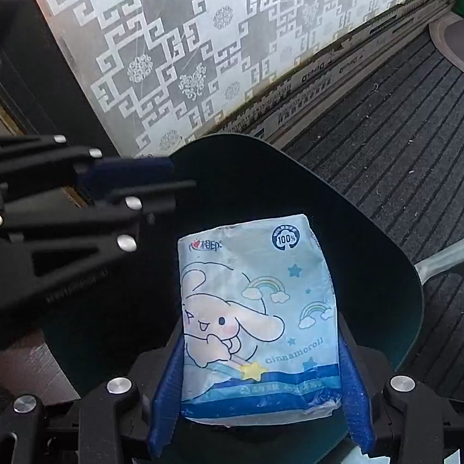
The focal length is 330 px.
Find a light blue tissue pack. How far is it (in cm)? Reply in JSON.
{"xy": [256, 288], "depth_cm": 11.6}
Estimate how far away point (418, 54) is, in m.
0.71
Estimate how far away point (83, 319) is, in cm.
24.1
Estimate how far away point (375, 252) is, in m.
0.23
